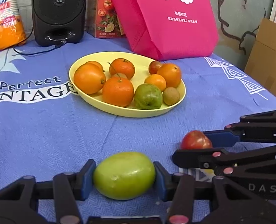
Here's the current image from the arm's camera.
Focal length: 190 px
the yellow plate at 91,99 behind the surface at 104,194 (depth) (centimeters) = 10.7
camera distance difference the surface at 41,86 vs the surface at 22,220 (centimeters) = 21.5
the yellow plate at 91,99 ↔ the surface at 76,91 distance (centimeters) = 4.7
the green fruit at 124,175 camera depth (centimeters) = 12.2
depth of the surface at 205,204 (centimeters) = 14.0
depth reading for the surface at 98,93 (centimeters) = 26.4
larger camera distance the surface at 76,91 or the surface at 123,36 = surface at 123,36
